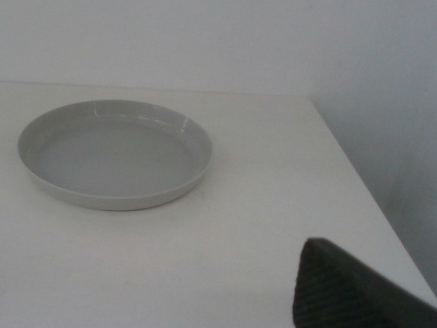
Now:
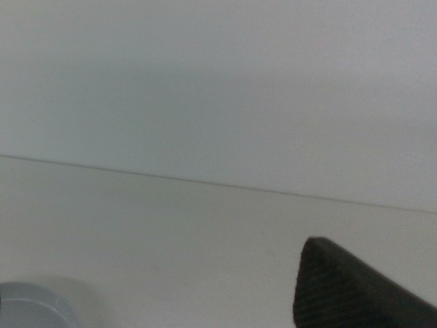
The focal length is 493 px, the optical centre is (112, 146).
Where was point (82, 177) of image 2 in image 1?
out of view
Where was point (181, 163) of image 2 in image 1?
[9, 59]
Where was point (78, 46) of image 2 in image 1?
out of view
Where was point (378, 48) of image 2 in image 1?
out of view
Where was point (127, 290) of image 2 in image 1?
out of view
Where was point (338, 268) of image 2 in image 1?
on the gripper
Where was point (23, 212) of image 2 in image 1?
out of view
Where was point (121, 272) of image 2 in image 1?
out of view
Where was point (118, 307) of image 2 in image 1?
out of view
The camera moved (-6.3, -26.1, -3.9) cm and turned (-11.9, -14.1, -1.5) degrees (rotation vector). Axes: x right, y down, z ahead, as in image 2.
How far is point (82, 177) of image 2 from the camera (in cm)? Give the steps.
Match in image 1: out of view, so can't triangulate
Depth: about 67.1 cm
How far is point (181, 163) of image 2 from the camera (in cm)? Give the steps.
Match in image 1: (9, 59)
Lens distortion: small
Without the rotation = (9, 59) rotated by (11.9, 14.1, 1.5) degrees = (134, -51)
Parallax in y = -51 - 163 = -214 px
Pixels from centre = -51 - 146 = -197 px
Depth = (focal length * move down - pixels from centre * move ahead) / parallax = (493 * (-26.1) - (-197) * (-3.9)) / (-214) = (-12867.3 - 768.3) / (-214) = -13635.6 / (-214) = 63.7 cm
